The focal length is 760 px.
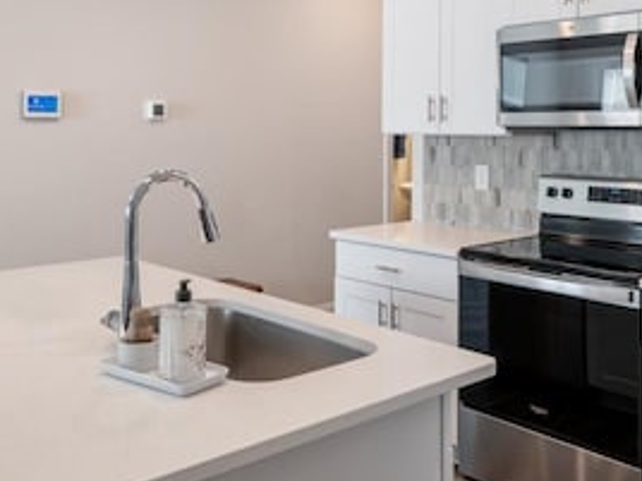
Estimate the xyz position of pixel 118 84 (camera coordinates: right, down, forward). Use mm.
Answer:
(-1090, -851, 4093)

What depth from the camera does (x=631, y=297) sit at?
7.88 feet

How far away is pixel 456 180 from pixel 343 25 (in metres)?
1.85

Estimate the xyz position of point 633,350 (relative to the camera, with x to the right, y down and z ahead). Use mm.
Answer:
(1079, 371, 2639)

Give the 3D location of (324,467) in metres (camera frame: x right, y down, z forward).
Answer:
(0.01, 0.39, 1.41)

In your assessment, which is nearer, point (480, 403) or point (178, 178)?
point (178, 178)

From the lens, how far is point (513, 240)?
319cm

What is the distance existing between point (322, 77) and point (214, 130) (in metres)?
0.90

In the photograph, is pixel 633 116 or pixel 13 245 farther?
pixel 13 245

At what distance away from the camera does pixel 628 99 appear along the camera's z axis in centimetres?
258

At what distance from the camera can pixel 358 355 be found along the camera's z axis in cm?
177

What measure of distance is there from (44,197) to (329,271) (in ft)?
6.49

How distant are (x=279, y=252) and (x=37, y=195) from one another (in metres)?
1.57

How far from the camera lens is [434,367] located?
1.56 metres

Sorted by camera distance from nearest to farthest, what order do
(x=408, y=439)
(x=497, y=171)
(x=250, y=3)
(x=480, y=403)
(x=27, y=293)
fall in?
(x=408, y=439)
(x=27, y=293)
(x=480, y=403)
(x=497, y=171)
(x=250, y=3)

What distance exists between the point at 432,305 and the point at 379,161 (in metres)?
2.42

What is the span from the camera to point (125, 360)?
158 centimetres

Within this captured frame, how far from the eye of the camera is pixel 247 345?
2101mm

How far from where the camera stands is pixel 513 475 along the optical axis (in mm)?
2866

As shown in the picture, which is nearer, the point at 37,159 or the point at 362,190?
the point at 37,159

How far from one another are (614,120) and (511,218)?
0.92 m

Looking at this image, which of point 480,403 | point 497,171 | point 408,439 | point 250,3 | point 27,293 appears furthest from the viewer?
point 250,3

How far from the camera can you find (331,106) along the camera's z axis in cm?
507
